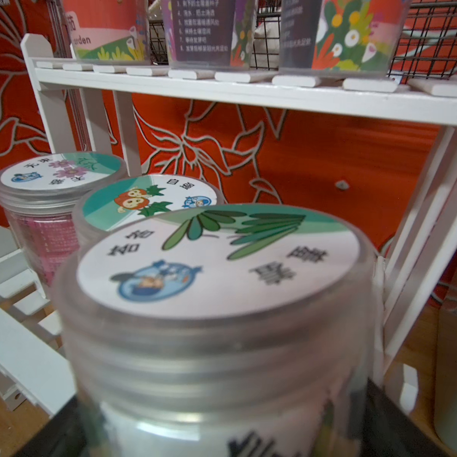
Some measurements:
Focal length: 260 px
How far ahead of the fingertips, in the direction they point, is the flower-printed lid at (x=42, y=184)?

0.092 m

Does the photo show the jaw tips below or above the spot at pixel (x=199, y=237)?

below

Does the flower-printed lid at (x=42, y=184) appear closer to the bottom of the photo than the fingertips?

no

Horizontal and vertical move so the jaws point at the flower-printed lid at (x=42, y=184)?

left by 0.120 m and up by 0.035 m

